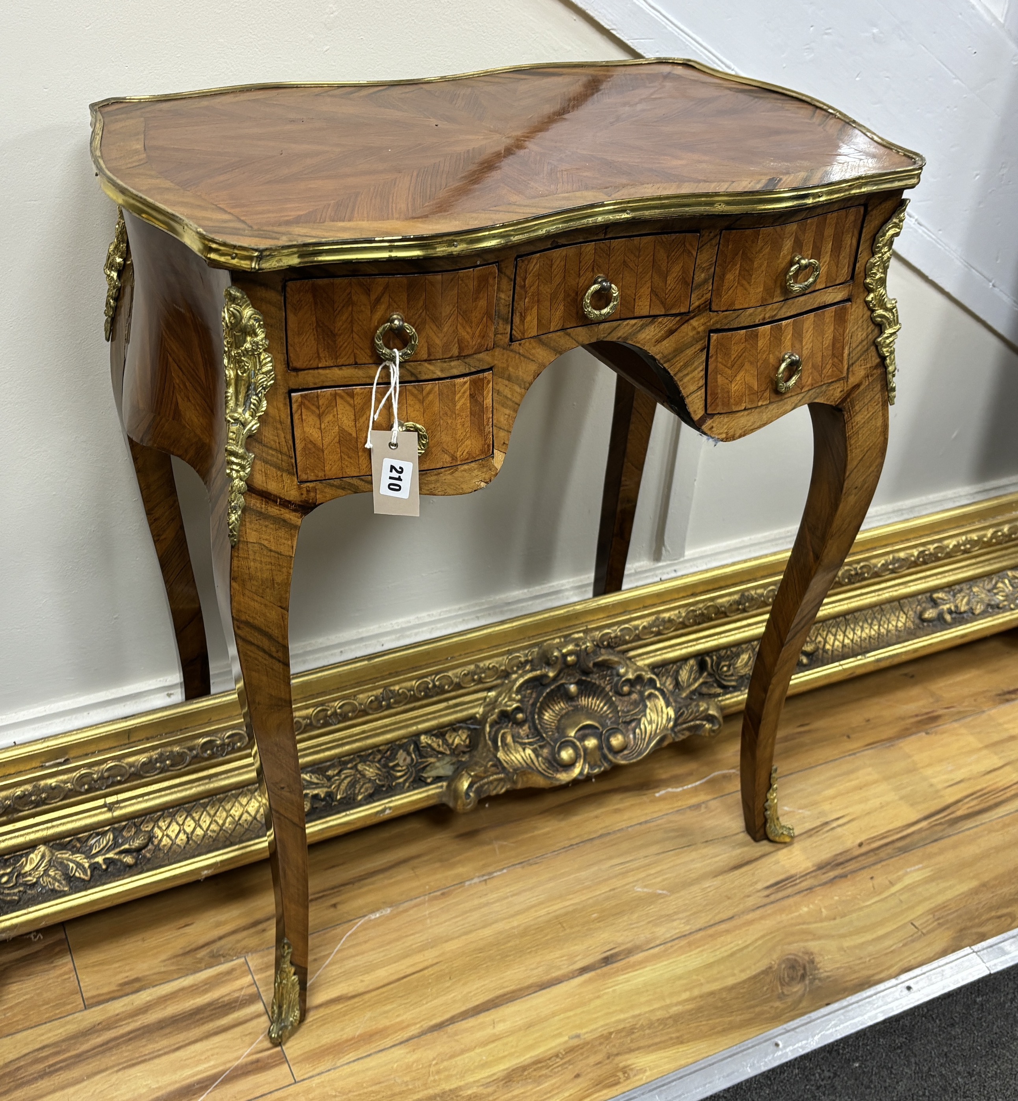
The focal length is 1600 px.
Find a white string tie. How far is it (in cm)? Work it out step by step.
Location: (386, 395)
Endpoints: (370, 446), (393, 348)
Size in pixels = √((393 − 370)² + (446 − 348)²) = 101 px
Actual size ≈ 7.5 cm
Depth = focal length × actual size ÷ size in pixels = 1600 × 7.5 ÷ 101 = 118.8 cm
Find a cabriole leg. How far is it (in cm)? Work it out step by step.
Location: (271, 728)
Endpoints: (249, 490), (293, 1027)
Size in pixels = √((293 − 249)² + (1027 − 490)²) = 539 px
Actual size ≈ 43.2 cm
Depth = focal length × actual size ÷ size in pixels = 1600 × 43.2 ÷ 539 = 128.2 cm
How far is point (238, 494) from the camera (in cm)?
118.6
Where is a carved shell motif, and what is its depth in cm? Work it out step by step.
Location: (573, 722)
Endpoints: (450, 782), (712, 700)
Size in pixels = √((712 − 450)² + (782 − 700)²) = 275 px
Actual size ≈ 30.2 cm
Depth = focal length × actual size ÷ size in pixels = 1600 × 30.2 ÷ 275 = 175.7 cm
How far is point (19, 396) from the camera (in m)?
1.501
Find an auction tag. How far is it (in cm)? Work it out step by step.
Location: (395, 475)
Endpoints: (391, 432), (398, 515)
Size in pixels = √((398 − 391)² + (515 − 432)²) = 83 px
Actual size ≈ 6.4 cm
Depth = focal length × actual size ÷ size in pixels = 1600 × 6.4 ÷ 83 = 123.4 cm
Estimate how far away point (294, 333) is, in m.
1.155
